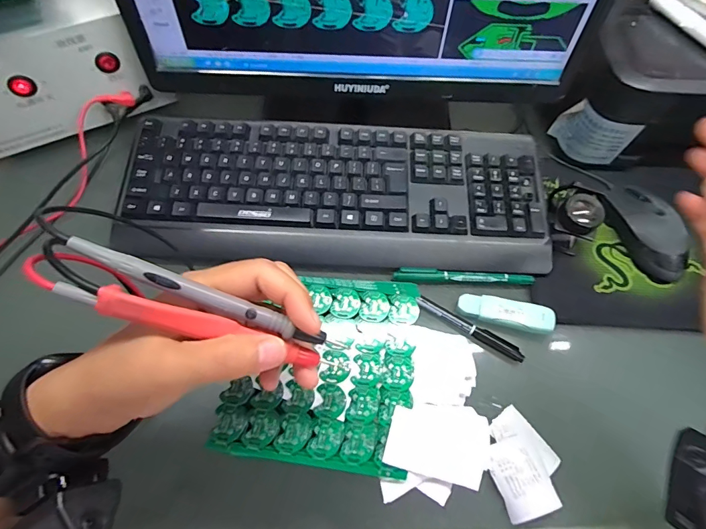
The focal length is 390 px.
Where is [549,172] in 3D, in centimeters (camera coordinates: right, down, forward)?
(23.5, -11.0, 47.2)

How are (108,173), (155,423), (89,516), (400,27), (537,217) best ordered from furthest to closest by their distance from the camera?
(108,173) > (537,217) > (400,27) > (155,423) > (89,516)

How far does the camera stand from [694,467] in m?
0.219

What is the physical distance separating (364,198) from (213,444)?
0.836 feet

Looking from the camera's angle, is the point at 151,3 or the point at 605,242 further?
the point at 605,242

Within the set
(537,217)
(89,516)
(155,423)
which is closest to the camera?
(89,516)

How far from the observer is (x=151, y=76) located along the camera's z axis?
40.9 cm

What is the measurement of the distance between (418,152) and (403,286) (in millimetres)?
195

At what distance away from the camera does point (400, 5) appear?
0.351 meters

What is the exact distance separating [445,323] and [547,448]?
0.131 meters

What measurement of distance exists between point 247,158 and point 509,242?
11.15 inches

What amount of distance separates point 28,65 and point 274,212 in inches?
10.53

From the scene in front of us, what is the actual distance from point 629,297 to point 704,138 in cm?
18.5

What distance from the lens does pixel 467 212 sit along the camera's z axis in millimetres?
403

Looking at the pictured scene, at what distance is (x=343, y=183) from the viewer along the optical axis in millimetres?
404

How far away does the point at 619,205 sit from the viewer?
1.402ft

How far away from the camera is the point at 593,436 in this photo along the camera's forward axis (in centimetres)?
33.2

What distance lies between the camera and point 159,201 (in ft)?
1.281

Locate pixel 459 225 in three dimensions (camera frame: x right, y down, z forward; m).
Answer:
(0.107, -0.039, 0.396)

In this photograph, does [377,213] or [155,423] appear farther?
[377,213]

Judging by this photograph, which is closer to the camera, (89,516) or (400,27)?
(89,516)

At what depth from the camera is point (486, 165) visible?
0.420 metres

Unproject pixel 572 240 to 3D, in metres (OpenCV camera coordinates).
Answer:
(0.237, -0.026, 0.426)
